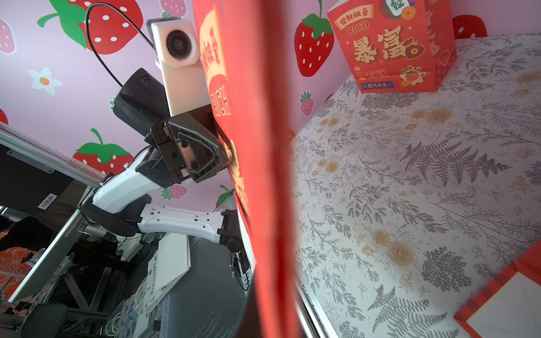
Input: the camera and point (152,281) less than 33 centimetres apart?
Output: No.
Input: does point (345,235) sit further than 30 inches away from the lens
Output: No.
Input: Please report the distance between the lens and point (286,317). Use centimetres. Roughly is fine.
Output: 6 centimetres.
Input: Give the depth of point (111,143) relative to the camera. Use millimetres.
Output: 614 millimetres.
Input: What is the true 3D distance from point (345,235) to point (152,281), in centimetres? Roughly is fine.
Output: 82 centimetres.
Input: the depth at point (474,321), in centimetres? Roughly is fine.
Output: 26 centimetres.
